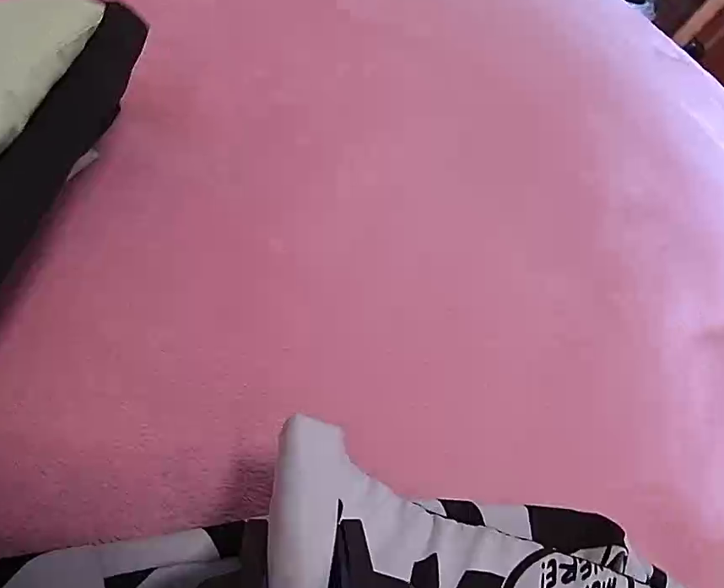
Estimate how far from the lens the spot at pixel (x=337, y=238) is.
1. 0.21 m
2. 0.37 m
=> 1
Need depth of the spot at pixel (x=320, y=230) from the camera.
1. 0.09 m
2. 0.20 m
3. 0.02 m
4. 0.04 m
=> 2
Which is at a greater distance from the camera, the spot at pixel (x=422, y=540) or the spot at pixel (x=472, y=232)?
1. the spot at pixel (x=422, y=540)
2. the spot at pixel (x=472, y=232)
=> 2
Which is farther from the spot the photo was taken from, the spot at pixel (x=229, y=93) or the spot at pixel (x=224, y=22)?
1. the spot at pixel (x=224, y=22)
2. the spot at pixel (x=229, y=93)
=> 1
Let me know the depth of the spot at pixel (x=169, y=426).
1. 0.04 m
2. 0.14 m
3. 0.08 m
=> 2
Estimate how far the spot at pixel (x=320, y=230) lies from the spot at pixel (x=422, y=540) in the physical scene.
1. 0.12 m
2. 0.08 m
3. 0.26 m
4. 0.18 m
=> 1
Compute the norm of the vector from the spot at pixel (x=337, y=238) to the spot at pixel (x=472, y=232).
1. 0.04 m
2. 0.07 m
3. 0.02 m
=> 2
